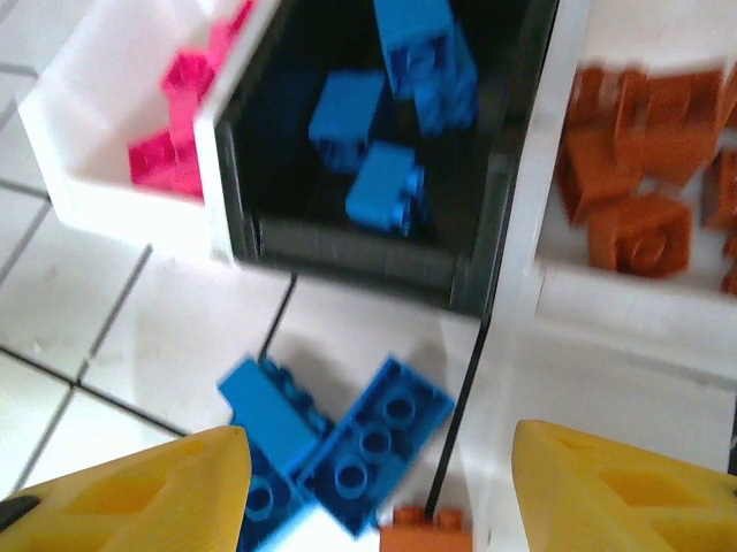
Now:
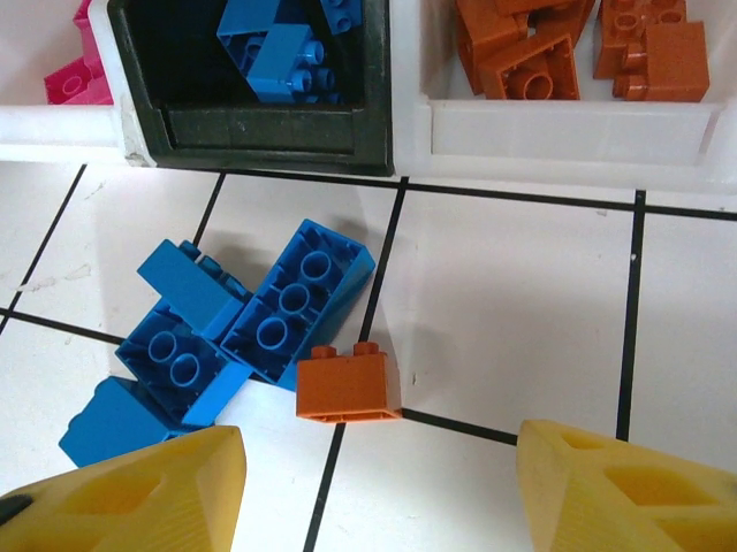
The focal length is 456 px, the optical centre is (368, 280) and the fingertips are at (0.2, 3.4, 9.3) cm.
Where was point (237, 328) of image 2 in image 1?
[315, 465]
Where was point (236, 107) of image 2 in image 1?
[331, 229]
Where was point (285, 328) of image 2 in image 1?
[364, 474]
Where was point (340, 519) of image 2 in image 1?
out of view
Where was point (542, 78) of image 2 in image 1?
[654, 241]
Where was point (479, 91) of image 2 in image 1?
[578, 226]
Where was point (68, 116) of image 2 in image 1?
[154, 201]
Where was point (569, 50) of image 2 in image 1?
[687, 223]
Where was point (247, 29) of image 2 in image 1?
[341, 132]
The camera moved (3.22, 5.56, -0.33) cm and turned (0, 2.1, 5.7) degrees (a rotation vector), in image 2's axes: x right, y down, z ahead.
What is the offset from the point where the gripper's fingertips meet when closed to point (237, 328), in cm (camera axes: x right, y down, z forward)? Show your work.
Same point in image 1: (315, 465)
Lens distortion: small
Corrected for the turn = (315, 465) rotated by (0, -2.1, -5.7) degrees = (317, 471)
Shift in y = 471 - 328 = 143 px
Pixels from centre = 471 - 280 = 191 px
Depth = (focal length · move down - pixels from centre · move ahead) / shift = (456 · 5.56 - 191 · (-0.33)) / 143 = (2535.36 - (-63.03)) / 143 = 2598.39 / 143 = 18.2 cm
Right of the camera = (x - centre x) · depth / focal length = (237 - 368) · 18.2 / 456 = -5.2 cm
Down from the camera = (y - centre y) · depth / focal length = (328 - 280) · 18.2 / 456 = 1.9 cm
From the fingertips = (right, down, depth) - fingertips = (-5.2, 1.9, 18.2) - (0.2, 3.4, 9.3) = (-5.4, -1.5, 8.9) cm
If I closed now, would that point be between the fingertips? no
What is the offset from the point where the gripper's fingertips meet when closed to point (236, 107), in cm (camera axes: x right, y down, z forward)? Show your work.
Same point in image 1: (331, 229)
Lens distortion: small
Corrected for the turn = (331, 229) rotated by (0, -2.1, -5.7) degrees = (309, 234)
Shift in y = 234 - 107 = 127 px
Pixels from centre = 234 - 280 = -46 px
Depth = (focal length · move down - pixels from centre · move ahead) / shift = (456 · 5.56 - (-46) · (-0.33)) / 127 = (2535.36 - 15.18) / 127 = 2520.18 / 127 = 19.8 cm
Right of the camera = (x - centre x) · depth / focal length = (236 - 368) · 19.8 / 456 = -5.7 cm
Down from the camera = (y - centre y) · depth / focal length = (107 - 280) · 19.8 / 456 = -7.5 cm
From the fingertips = (right, down, depth) - fingertips = (-5.7, -7.5, 19.8) - (0.2, 3.4, 9.3) = (-5.9, -10.9, 10.5) cm
If I closed now, would that point be between the fingertips? no
